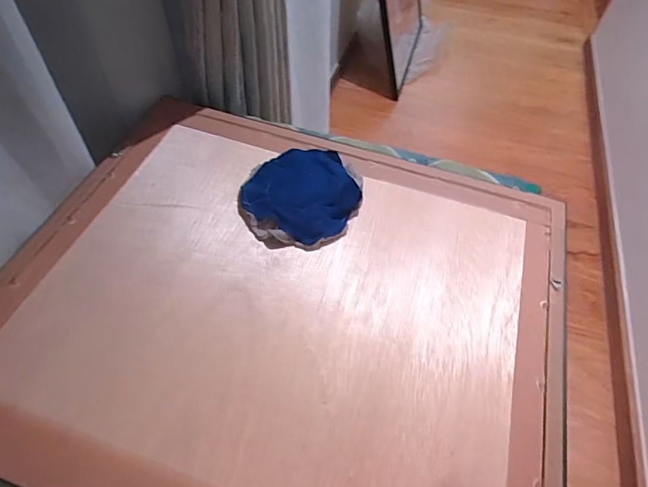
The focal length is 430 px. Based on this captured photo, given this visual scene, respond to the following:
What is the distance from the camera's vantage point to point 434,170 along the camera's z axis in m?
0.61

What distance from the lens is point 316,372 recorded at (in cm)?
42.8

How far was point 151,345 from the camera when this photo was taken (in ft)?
1.43

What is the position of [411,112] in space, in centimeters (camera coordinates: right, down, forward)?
(39.6, -59.2, 194.6)

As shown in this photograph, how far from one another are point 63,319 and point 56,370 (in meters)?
0.06

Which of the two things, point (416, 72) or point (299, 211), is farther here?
point (416, 72)

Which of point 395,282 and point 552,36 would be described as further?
point 552,36

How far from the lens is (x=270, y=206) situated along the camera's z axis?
53.4 centimetres

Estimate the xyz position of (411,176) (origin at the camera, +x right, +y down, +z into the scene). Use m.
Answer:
(0.122, -0.094, 0.599)

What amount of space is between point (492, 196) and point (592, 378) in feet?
3.24

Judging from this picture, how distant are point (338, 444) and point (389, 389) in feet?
0.24

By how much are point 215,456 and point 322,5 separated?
94.8 cm

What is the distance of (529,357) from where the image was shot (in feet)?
1.51

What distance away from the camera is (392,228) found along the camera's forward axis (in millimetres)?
542

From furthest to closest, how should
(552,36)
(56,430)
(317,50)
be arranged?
(552,36), (317,50), (56,430)

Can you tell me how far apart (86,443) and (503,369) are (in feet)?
1.35

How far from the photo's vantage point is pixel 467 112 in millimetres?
1975

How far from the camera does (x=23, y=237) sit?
0.51m

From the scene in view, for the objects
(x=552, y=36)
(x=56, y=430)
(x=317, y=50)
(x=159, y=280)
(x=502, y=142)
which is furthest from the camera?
(x=552, y=36)

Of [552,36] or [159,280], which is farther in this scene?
[552,36]

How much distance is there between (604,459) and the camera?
1133 mm

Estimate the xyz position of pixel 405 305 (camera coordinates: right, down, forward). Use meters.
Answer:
(0.092, 0.070, 0.485)

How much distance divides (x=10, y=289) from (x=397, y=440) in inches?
17.08
